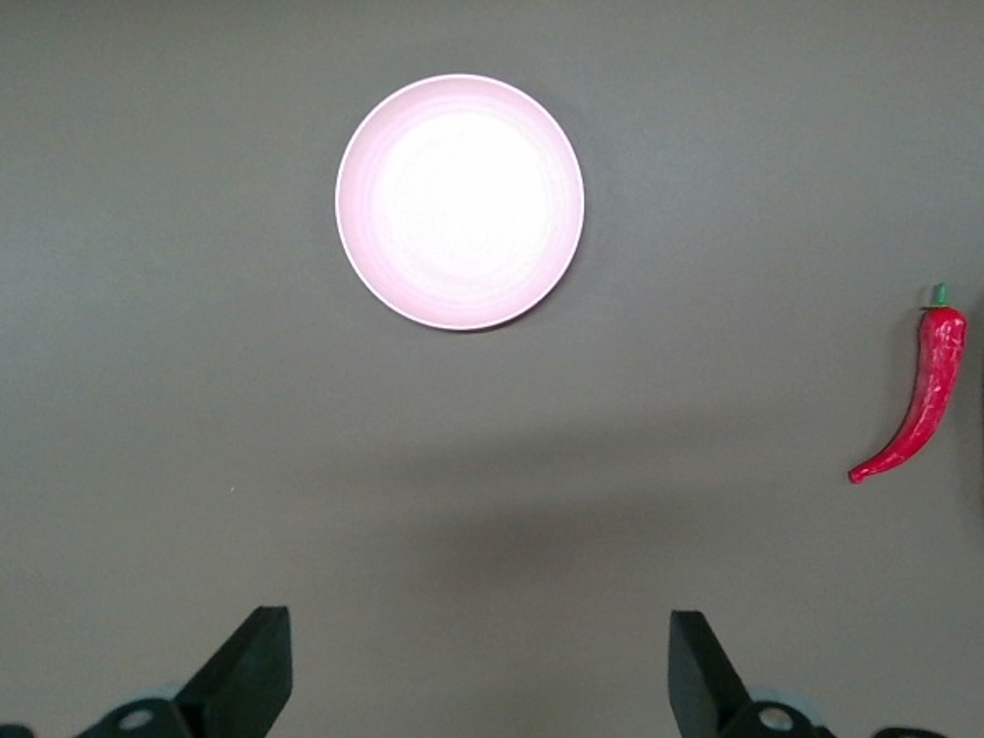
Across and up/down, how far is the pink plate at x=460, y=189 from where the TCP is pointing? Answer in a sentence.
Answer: To face the pink plate at x=460, y=189 head-on, the hand should translate 1.6in to the left and 7.3in up.
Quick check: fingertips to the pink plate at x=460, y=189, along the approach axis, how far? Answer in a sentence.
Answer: The approach depth from the fingertips to the pink plate at x=460, y=189 is about 14.7in.
